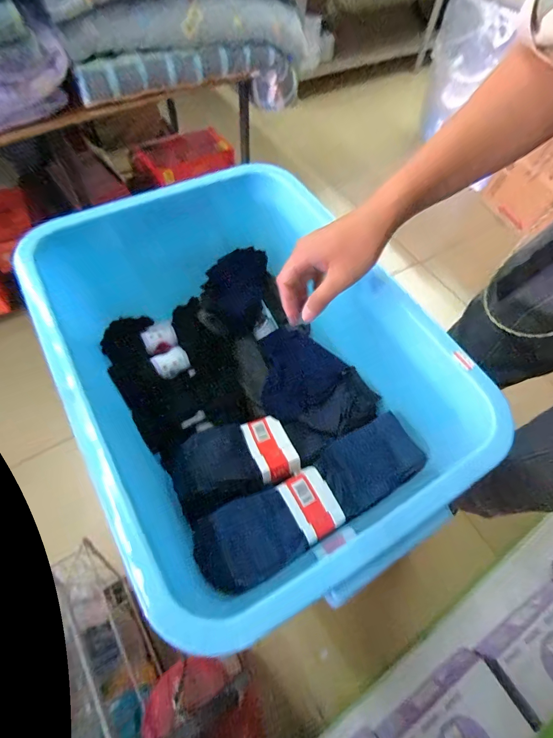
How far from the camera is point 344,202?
2105 mm

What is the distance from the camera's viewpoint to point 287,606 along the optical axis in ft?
0.823

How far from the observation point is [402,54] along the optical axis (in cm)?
216.8

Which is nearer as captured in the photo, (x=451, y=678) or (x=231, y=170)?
(x=231, y=170)

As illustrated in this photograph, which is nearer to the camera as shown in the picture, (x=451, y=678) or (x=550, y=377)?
(x=550, y=377)

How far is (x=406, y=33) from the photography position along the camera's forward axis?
2.138 meters

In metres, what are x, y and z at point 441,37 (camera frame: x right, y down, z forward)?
(0.685, -1.366, 1.541)

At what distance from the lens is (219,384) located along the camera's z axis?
1.865ft

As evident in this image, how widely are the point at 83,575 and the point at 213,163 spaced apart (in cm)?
140.3

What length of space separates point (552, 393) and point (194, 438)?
20.23 inches

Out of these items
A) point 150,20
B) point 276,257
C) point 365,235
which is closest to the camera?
point 365,235

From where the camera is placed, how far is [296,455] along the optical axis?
493 mm

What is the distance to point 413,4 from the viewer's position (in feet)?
6.766

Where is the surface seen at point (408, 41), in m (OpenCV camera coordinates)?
(0.771, -1.893, 2.166)

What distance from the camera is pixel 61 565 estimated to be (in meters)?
0.680

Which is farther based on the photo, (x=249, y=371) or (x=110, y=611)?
(x=110, y=611)

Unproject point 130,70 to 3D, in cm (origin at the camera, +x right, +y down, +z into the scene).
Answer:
(-35.2, -71.7, 90.0)

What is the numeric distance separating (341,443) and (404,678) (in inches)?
23.71

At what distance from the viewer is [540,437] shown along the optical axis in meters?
0.509

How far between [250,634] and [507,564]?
35.42 inches

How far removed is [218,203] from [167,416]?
1.053 feet

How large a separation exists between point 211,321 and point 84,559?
543 mm

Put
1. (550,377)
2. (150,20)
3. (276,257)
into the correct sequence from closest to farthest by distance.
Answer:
(550,377) → (276,257) → (150,20)
